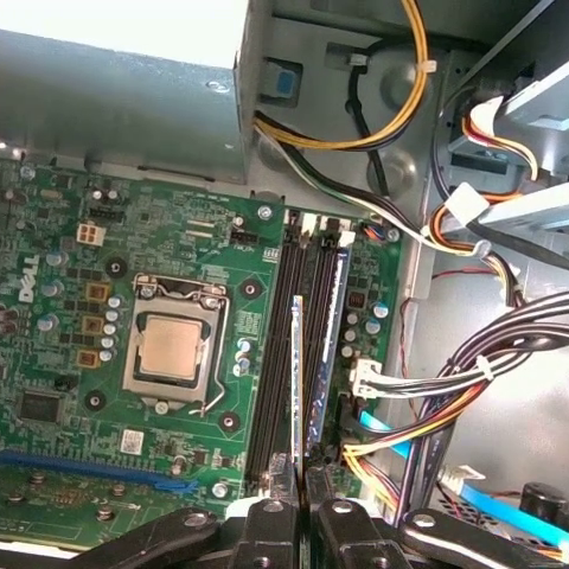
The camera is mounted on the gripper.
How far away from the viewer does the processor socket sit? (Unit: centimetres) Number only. 26
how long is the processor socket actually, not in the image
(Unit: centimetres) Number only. 7
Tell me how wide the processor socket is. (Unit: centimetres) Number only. 5
